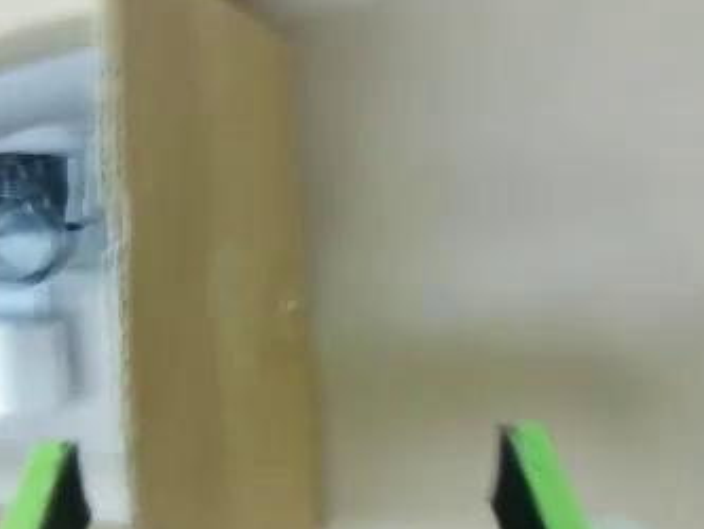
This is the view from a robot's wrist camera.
Taking depth into account, the surface at column 64, row 136 and the surface at column 584, row 420 are 32.8cm apart.
Out of the surface at column 64, row 136 and the surface at column 466, row 479, the one further from the camera is the surface at column 64, row 136.
The surface at column 41, row 345 lies at a distance from the surface at column 502, row 178 of about 26.1cm.
Of the two, the surface at column 41, row 345 and the surface at column 584, row 420, the farther is the surface at column 41, row 345.
The distance separating the surface at column 554, row 246 and the surface at column 466, row 479 is roughly 11.9cm.
